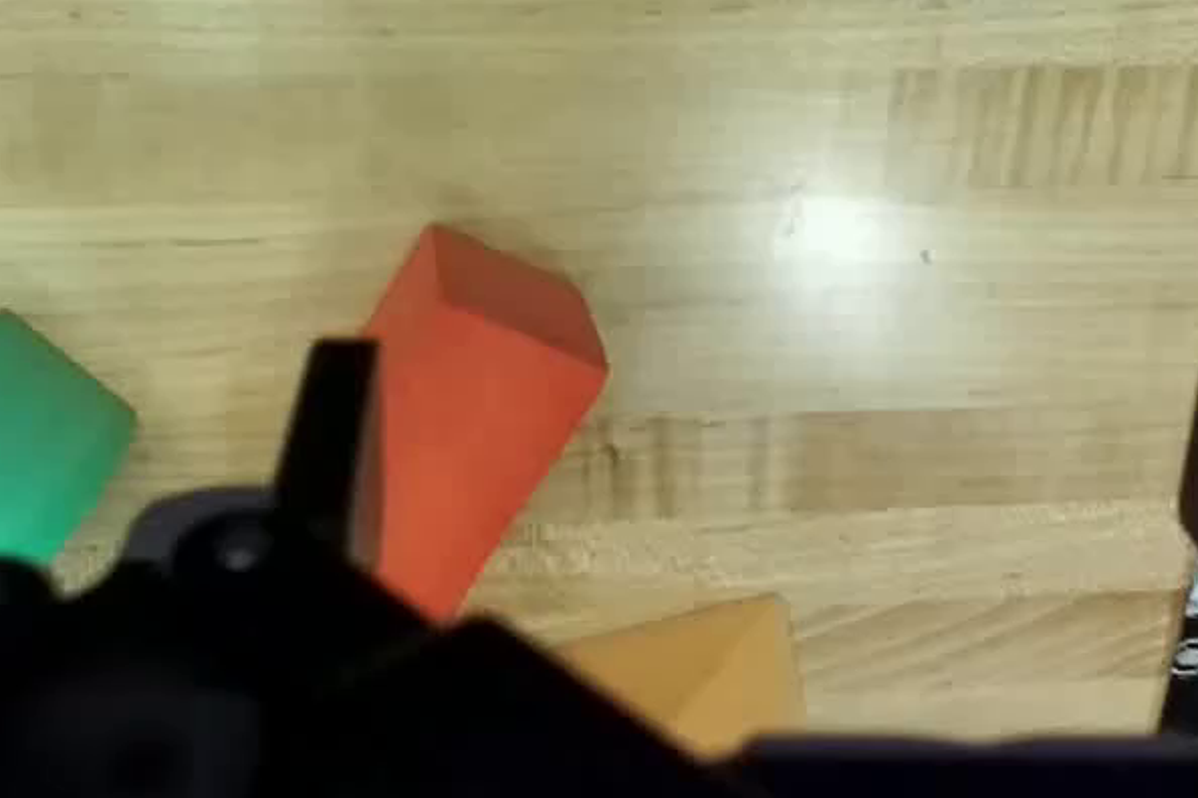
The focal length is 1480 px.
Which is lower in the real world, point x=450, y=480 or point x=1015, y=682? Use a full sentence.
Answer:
Of point x=450, y=480 and point x=1015, y=682, point x=1015, y=682 is lower.
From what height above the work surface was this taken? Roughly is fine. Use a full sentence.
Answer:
The lens's height over the work surface is 28 centimetres.
